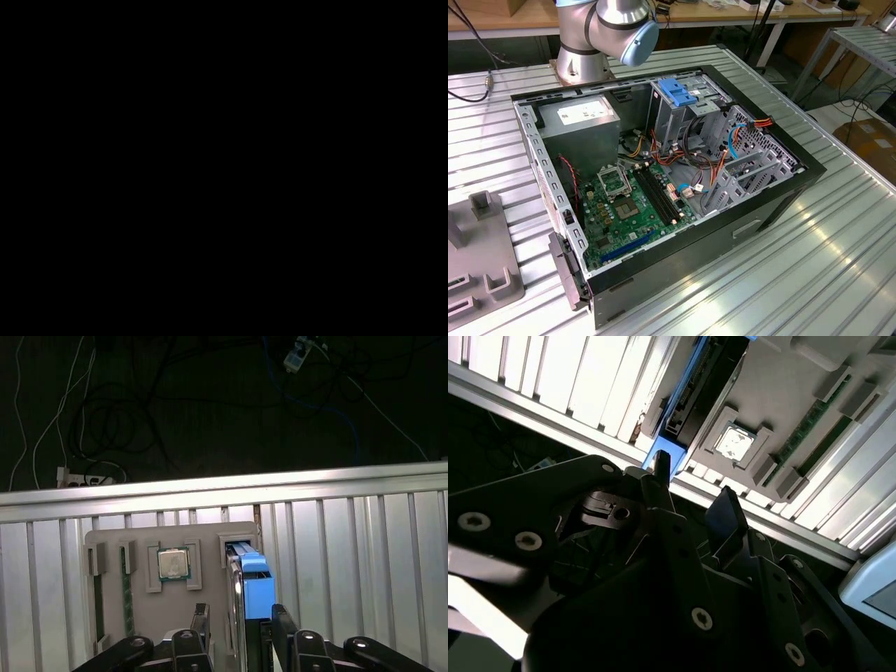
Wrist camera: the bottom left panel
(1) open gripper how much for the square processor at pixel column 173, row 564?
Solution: It measures about 3.6 centimeters.
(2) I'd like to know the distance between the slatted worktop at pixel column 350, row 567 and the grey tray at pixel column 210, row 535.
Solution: Straight line: 18.1 centimeters.
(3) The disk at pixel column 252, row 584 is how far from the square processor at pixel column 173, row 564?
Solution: Straight line: 15.7 centimeters.
